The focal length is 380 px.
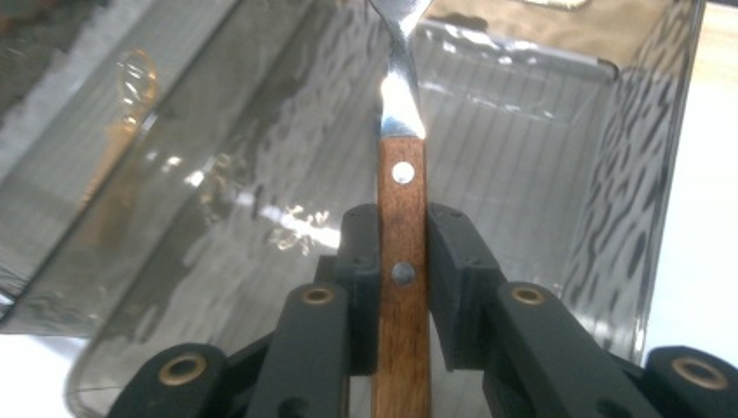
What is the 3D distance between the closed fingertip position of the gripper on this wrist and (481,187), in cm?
11.3

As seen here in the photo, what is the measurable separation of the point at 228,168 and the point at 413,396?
0.156 meters

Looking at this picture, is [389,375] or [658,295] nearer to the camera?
[389,375]

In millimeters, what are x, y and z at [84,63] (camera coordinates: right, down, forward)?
(-200, -103, 265)

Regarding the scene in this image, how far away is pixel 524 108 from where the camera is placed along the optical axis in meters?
0.226

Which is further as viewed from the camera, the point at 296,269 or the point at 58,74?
the point at 58,74

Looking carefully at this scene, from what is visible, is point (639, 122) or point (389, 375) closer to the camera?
point (389, 375)

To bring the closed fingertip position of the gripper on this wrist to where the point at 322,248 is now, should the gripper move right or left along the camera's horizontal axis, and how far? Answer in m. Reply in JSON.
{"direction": "left", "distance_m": 0.033}

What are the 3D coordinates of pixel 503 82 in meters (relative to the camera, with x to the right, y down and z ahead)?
(0.084, -0.079, 0.235)

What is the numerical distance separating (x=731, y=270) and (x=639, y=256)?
0.115 meters

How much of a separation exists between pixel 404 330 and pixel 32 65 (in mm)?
334

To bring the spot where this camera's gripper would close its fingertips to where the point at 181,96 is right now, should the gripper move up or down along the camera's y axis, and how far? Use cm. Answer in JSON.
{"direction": "up", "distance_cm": 5.5}

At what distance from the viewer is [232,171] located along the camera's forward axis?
0.197 meters

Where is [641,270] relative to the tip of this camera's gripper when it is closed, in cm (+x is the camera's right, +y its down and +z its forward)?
(7.6, 1.3, 0.4)

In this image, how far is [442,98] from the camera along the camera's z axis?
234mm

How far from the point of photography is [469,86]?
0.236m

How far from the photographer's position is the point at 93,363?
120 millimetres

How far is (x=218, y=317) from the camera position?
18.7cm

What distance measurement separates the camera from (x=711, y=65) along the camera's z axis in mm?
231

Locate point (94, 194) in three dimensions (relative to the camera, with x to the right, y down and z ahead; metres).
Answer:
(-0.104, -0.006, 0.143)

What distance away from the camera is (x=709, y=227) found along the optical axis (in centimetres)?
19.5

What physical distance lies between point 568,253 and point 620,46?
0.125m

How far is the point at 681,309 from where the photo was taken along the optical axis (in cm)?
18.2

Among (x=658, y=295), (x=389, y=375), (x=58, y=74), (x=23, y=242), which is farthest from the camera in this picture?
(x=58, y=74)

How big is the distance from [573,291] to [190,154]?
0.619ft

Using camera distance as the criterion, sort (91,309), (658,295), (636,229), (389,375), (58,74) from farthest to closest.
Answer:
(58,74), (658,295), (91,309), (636,229), (389,375)

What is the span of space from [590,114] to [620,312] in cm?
14.4
